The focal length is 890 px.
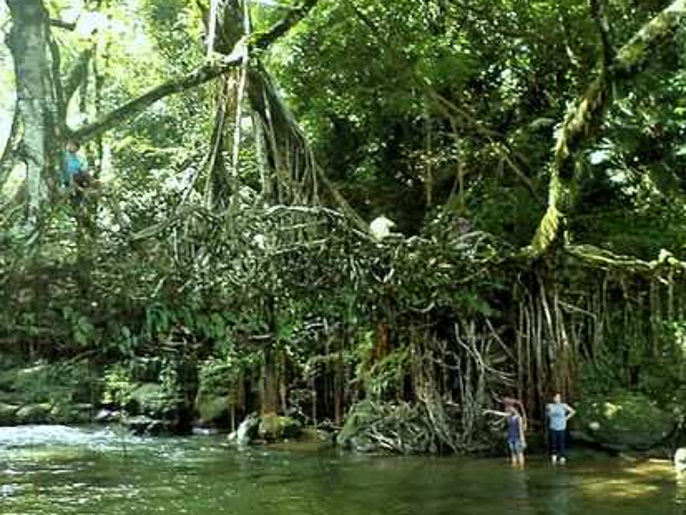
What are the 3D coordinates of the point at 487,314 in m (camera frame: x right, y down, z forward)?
(2.44, 0.96, 14.98)

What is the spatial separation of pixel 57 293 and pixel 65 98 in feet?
7.70

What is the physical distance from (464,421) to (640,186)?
228 inches

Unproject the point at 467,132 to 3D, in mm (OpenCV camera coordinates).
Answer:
(2563, -2579, 18201)

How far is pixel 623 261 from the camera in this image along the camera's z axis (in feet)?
48.6

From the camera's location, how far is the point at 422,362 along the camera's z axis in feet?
50.7

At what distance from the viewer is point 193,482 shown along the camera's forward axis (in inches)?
513

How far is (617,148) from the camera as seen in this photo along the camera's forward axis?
53.0 feet

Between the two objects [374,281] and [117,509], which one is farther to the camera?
[374,281]

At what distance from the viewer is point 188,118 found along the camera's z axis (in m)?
23.2

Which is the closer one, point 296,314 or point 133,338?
point 133,338

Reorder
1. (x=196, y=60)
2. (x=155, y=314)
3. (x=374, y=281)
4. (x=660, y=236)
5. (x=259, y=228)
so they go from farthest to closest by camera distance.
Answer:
(x=196, y=60) → (x=660, y=236) → (x=374, y=281) → (x=259, y=228) → (x=155, y=314)

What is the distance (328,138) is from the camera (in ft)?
66.6

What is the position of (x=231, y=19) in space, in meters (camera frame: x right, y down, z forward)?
(-1.74, -3.74, 14.07)

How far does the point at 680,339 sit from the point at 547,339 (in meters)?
2.35

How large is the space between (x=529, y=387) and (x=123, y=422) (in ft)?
33.8

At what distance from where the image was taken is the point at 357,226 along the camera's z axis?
1348cm

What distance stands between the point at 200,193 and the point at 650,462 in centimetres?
782

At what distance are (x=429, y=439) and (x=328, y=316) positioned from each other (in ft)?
9.69

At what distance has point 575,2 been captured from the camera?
16.4 meters

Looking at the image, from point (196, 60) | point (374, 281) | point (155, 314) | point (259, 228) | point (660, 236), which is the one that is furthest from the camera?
point (196, 60)

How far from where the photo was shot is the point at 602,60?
33.3 ft

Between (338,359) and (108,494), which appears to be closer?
(108,494)
